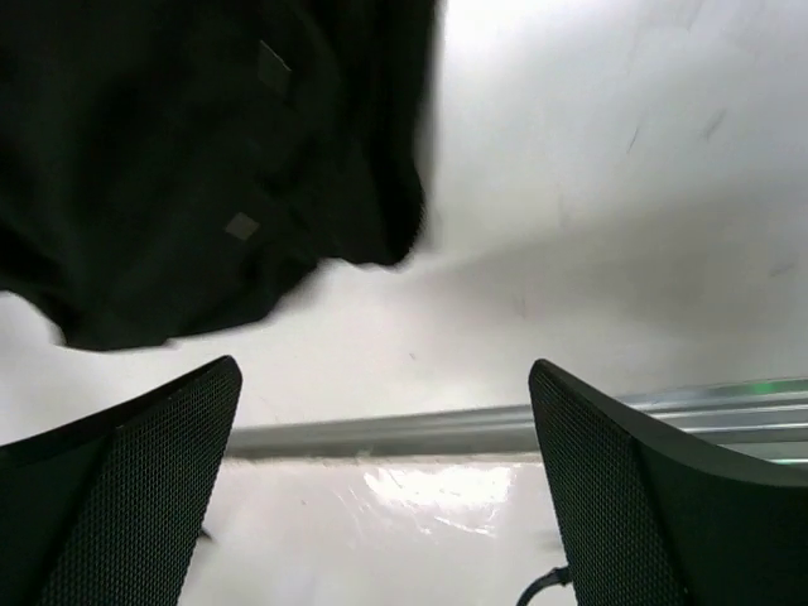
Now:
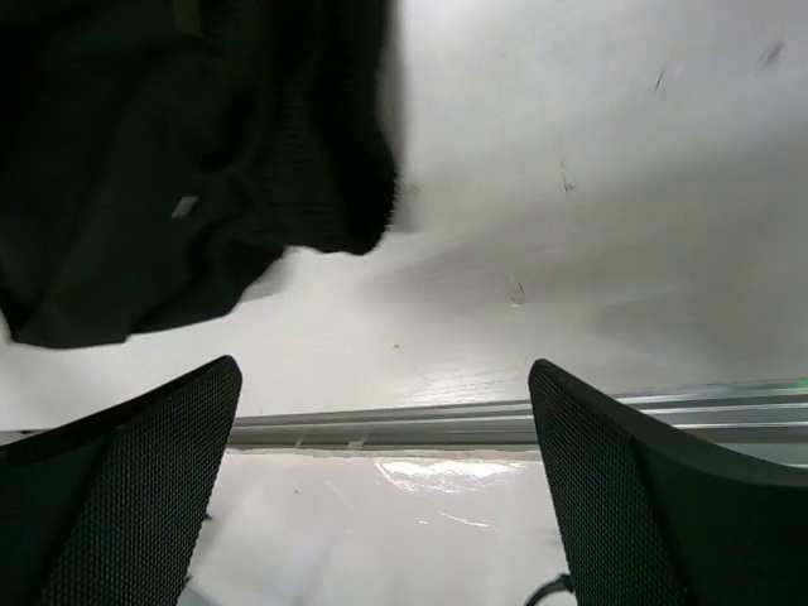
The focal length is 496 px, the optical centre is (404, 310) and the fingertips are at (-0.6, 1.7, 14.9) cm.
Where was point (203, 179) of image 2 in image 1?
[265, 200]
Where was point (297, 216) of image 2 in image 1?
[342, 233]
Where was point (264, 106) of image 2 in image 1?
[322, 143]
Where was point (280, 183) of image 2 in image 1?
[331, 206]
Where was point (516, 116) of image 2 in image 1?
[524, 160]
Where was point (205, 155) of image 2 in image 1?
[266, 180]
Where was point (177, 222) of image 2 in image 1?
[239, 241]
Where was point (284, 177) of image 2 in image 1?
[332, 200]
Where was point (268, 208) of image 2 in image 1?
[319, 227]
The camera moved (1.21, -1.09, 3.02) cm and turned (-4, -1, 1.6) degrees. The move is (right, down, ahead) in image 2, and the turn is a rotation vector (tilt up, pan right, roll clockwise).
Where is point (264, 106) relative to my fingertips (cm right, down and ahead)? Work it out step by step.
In image 1: (322, 143)
Lens distortion: small
Corrected for the turn = (322, 143) rotated by (4, 1, -1.6) degrees = (324, 106)
Disparity in x = 324 − 264 = 60 px
Pixels from centre = 324 − 404 = -80 px
Depth = (focal length × move right − pixels from centre × move ahead) ÷ disparity = (496 × 1.21 − (-80) × 3.02) ÷ 60 = (600.16 − (-241.6)) ÷ 60 = 841.76 ÷ 60 = 14.0 cm
Right of the camera = (x − centre x) × depth ÷ focal length = (264 − 404) × 14.0 ÷ 496 = -4.0 cm
Down from the camera = (y − centre y) × depth ÷ focal length = (106 − 310) × 14.0 ÷ 496 = -5.8 cm
Offset = (right, down, depth) − fingertips = (-4.0, -5.8, 14.0) − (-0.6, 1.7, 14.9) = (-3.4, -7.5, -0.9) cm
Between the fingers? no
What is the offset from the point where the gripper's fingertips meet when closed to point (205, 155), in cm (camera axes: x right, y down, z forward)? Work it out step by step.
In image 1: (266, 180)
Lens distortion: small
Corrected for the turn = (266, 180) rotated by (4, 1, -1.6) degrees = (268, 147)
Disparity in x = 268 − 205 = 63 px
Pixels from centre = 268 − 404 = -136 px
Depth = (focal length × move right − pixels from centre × move ahead) ÷ disparity = (496 × 1.21 − (-136) × 3.02) ÷ 63 = (600.16 − (-410.72)) ÷ 63 = 1010.88 ÷ 63 = 16.0 cm
Right of the camera = (x − centre x) × depth ÷ focal length = (205 − 404) × 16.0 ÷ 496 = -6.4 cm
Down from the camera = (y − centre y) × depth ÷ focal length = (155 − 310) × 16.0 ÷ 496 = -5.0 cm
Offset = (right, down, depth) − fingertips = (-6.4, -5.0, 16.0) − (-0.6, 1.7, 14.9) = (-5.8, -6.7, 1.1) cm
Between the fingers? no
